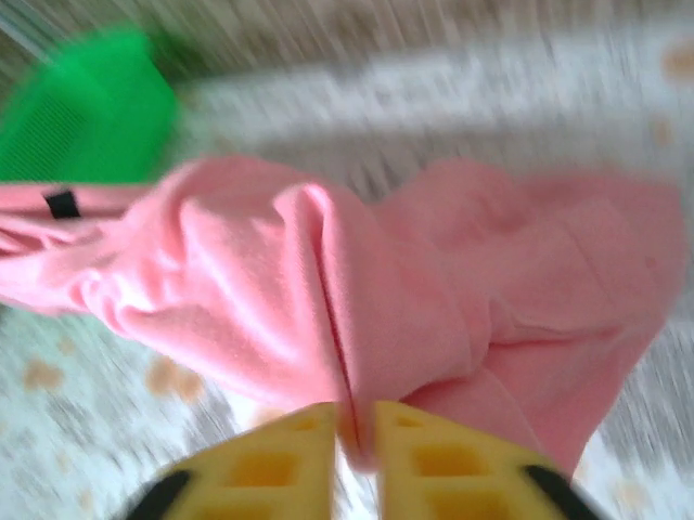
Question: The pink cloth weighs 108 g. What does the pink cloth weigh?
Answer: 108 g

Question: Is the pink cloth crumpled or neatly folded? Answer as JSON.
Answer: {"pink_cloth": "crumpled"}

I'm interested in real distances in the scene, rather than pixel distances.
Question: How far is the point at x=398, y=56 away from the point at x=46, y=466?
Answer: 57.2 cm.

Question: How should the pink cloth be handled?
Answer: Pinch a fold of the fabric firmly and lift it slowly so it doesn't snag or slip.

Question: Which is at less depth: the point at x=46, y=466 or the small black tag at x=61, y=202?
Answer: The small black tag at x=61, y=202.

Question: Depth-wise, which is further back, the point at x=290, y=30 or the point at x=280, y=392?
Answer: The point at x=290, y=30.

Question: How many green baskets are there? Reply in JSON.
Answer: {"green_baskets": 1}

